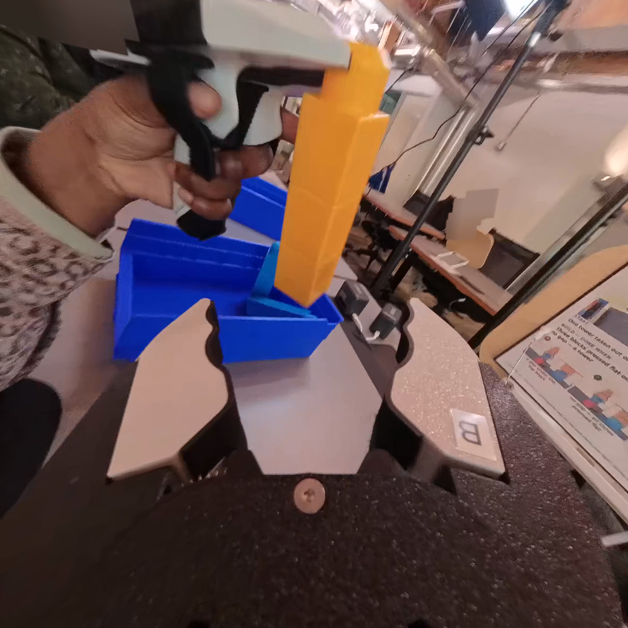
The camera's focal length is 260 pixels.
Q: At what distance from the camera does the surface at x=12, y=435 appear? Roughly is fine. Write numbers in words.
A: twenty-two centimetres
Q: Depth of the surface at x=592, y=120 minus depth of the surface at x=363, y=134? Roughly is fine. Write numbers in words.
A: three hundred thirty-nine centimetres
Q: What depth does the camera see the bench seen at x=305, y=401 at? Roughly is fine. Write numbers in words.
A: forty centimetres
